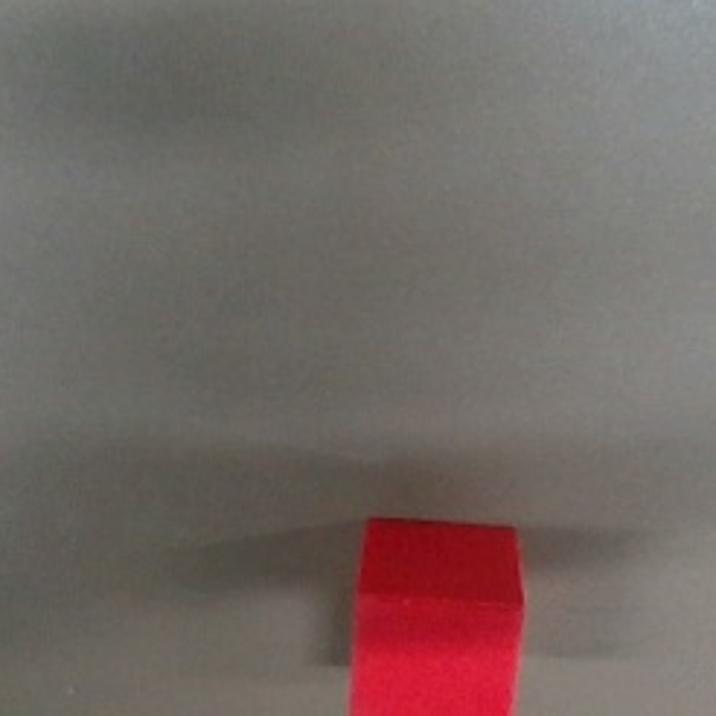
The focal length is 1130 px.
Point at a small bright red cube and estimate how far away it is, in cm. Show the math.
Position in the image: (443, 580)
Edges: (357, 624), (523, 636)
Size in the image = sqrt((523 - 357)**2 + (636 - 624)**2) = 166 px
Physical size ~ 3.4 cm
Distance = focal length * physical size / size in the image = 1130 * 3.4 / 166 = 23.1 cm
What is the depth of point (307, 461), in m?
0.258
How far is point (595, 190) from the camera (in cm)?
23.5
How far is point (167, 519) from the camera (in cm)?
26.4
